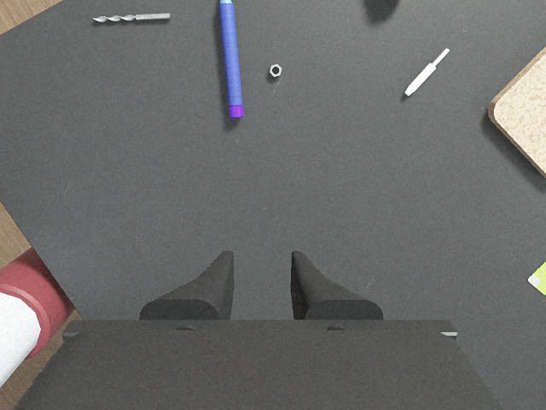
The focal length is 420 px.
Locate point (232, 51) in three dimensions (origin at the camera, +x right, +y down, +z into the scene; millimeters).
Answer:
(-34, -129, 351)

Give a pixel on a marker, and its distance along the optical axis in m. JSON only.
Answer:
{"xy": [230, 58], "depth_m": 0.352}

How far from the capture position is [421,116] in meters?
0.38

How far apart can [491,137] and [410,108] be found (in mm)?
83

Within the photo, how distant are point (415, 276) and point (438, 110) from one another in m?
0.17

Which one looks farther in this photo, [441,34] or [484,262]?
[484,262]

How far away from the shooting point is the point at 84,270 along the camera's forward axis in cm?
42.0

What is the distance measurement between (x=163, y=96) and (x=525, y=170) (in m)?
0.35

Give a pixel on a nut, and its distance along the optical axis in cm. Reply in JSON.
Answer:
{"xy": [278, 67], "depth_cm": 36.2}

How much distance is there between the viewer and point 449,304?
0.44 meters

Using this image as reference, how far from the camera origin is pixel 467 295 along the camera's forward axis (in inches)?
17.24

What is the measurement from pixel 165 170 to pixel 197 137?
0.04 metres

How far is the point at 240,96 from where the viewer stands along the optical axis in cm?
36.4

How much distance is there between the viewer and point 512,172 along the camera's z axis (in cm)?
40.0

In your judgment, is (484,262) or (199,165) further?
(484,262)

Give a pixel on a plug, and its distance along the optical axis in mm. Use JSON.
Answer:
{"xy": [425, 73], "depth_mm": 365}

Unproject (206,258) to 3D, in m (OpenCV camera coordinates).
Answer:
(-0.067, 0.054, 0.419)

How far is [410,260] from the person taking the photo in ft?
1.39

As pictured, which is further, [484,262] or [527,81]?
[484,262]

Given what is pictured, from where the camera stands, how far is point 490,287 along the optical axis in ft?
1.43
